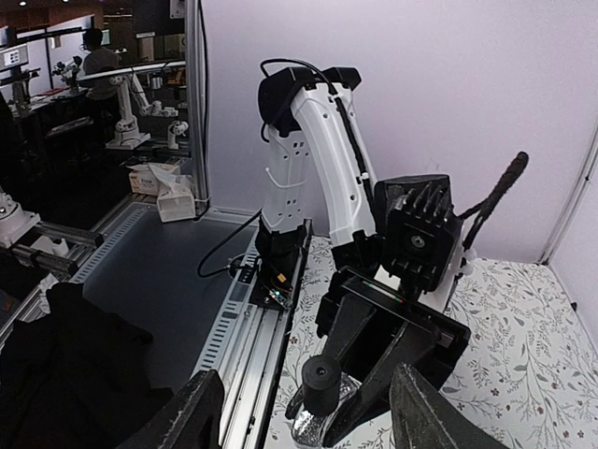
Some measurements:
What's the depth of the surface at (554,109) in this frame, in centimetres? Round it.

roughly 56 cm

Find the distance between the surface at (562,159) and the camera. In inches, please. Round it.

roughly 24 in

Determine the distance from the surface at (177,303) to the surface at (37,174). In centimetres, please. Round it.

roughly 313 cm

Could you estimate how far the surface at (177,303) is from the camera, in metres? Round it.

roughly 0.57 m

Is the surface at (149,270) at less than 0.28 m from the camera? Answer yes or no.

no

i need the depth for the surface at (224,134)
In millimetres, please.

roughly 742 mm

